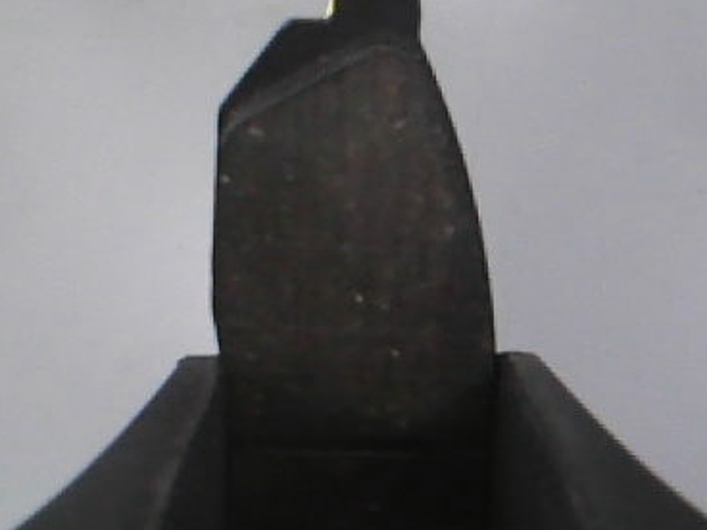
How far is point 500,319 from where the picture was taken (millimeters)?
Approximately 1372 mm.
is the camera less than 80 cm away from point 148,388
no
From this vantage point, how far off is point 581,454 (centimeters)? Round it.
It's roughly 10 cm from the lens.
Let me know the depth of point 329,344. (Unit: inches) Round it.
5 in from the camera.
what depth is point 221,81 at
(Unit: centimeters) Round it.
About 185 cm from the camera.
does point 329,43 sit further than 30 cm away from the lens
no
